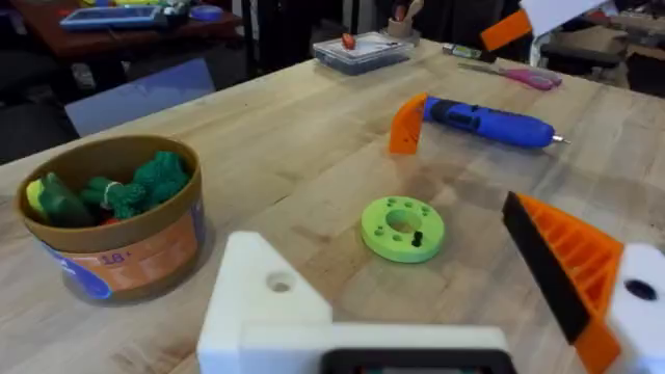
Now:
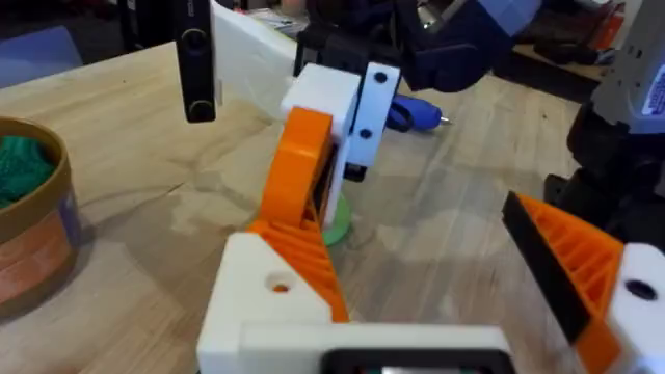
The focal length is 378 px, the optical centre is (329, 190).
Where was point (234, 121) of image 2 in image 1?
[335, 139]
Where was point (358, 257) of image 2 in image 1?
[451, 276]
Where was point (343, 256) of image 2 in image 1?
[434, 273]
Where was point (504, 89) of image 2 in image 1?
[638, 104]
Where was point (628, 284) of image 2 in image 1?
on the gripper
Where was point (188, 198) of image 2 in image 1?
[292, 208]
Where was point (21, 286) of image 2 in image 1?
[161, 271]
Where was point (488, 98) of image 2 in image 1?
[616, 114]
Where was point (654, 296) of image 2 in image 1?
on the gripper
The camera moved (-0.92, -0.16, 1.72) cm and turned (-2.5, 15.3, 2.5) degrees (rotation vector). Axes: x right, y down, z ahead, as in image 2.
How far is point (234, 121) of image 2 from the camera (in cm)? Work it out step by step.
Same point in image 1: (335, 139)
Lens distortion: small
With the camera's turn undone = (335, 139) rotated by (2.5, -15.3, -2.5) degrees = (229, 122)
Disparity in x = 229 − 234 = -5 px, too small to triangulate
Depth by eye ≈ 54.1 cm
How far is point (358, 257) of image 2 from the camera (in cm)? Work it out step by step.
Same point in image 1: (451, 276)
Lens distortion: small
With the camera's turn undone = (451, 276) rotated by (2.5, -15.3, -2.5) degrees = (349, 252)
Disparity in x = 349 − 358 = -9 px, too small to triangulate
Depth by eye ≈ 37.7 cm
